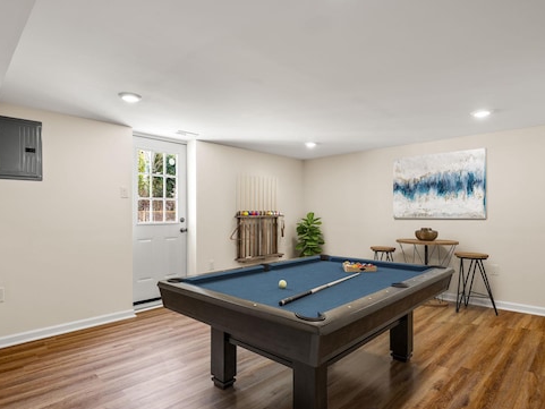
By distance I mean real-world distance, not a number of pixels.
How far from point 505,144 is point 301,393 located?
4.20 metres

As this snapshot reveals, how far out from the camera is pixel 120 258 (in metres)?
3.86

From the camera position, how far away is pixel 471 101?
3.27 metres

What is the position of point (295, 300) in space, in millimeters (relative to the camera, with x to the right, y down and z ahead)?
(130, 564, 1978)

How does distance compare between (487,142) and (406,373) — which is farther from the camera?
(487,142)

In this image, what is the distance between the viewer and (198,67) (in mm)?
2432

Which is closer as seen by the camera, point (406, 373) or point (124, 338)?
point (406, 373)

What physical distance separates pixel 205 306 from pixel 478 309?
12.8 feet

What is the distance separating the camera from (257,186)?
556cm

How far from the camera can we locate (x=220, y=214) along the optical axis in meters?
5.01

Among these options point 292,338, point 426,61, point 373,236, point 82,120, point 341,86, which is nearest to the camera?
point 292,338

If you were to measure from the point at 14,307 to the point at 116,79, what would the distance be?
7.63ft

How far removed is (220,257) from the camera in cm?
499

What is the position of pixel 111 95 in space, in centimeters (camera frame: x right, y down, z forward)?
(-141, -95, 295)

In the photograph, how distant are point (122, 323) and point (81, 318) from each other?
1.40 ft

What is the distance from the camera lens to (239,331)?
177 centimetres

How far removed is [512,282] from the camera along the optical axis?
4.33 meters

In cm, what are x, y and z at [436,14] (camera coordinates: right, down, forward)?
(85, -99, 184)

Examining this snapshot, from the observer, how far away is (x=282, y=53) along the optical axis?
2.25 meters

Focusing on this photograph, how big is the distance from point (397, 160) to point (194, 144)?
10.1 ft

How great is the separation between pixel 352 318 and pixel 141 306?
135 inches

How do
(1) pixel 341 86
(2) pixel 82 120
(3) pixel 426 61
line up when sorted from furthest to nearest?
(2) pixel 82 120
(1) pixel 341 86
(3) pixel 426 61
